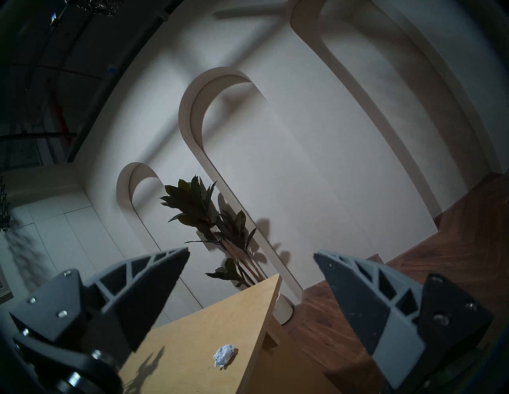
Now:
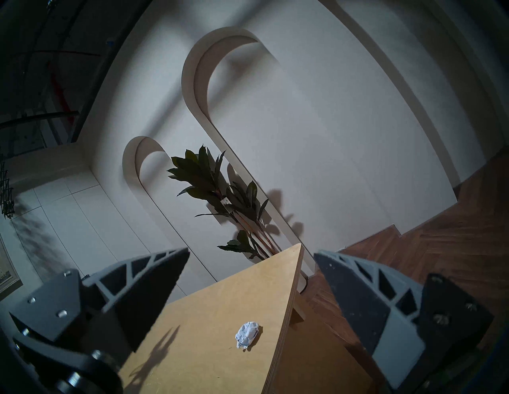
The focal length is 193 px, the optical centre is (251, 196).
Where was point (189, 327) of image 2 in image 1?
[174, 350]
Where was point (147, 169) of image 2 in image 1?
[140, 194]
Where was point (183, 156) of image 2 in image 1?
[176, 185]
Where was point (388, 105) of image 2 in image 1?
[368, 143]
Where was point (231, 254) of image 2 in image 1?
[218, 281]
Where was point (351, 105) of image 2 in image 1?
[333, 143]
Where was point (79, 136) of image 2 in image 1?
[76, 156]
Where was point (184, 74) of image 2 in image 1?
[181, 108]
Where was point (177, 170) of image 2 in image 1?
[169, 198]
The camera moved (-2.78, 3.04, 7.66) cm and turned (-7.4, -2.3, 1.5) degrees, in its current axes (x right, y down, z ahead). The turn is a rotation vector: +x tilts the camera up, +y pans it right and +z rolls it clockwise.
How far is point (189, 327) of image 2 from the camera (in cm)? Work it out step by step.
Same point in image 1: (174, 350)
Lens distortion: too large to triangulate
Depth ≈ 57.6 cm
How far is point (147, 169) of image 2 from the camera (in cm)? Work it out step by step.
Same point in image 1: (140, 194)
Lens distortion: small
Without the rotation = (140, 194) rotated by (7.4, 2.3, -1.5) degrees = (149, 172)
Parallax in y = 172 - 169 = 3 px, too small to triangulate
Depth ≈ 225.8 cm
